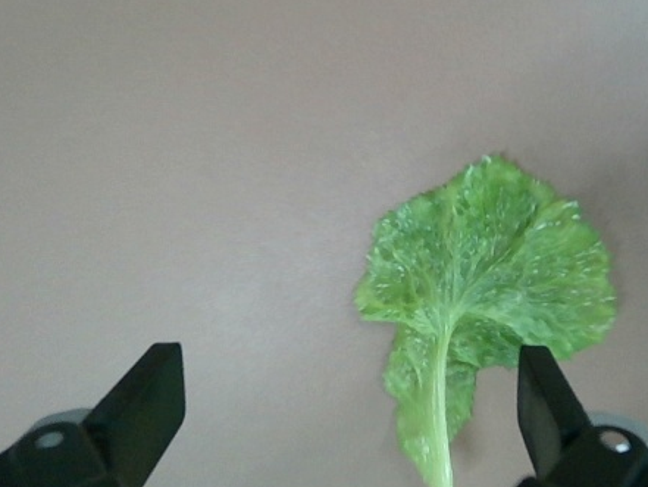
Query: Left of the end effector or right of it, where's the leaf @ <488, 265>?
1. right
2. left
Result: 1
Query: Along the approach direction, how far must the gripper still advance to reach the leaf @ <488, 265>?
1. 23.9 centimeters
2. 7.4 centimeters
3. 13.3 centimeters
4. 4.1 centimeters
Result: 3
